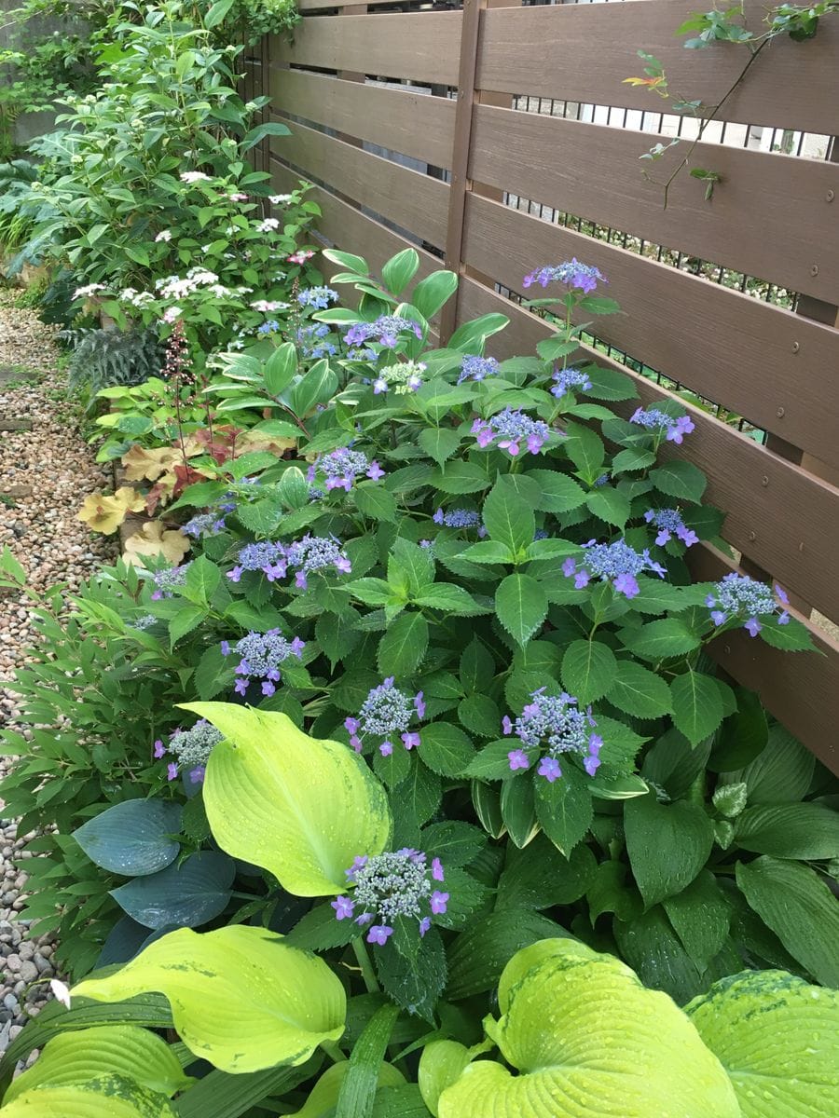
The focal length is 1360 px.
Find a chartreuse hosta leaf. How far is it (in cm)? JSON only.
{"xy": [234, 994], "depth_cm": 108.0}
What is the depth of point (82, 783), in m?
1.43
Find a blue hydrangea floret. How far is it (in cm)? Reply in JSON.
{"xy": [392, 893], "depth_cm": 110.5}
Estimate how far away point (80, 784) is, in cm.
141.9
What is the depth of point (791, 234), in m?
1.23
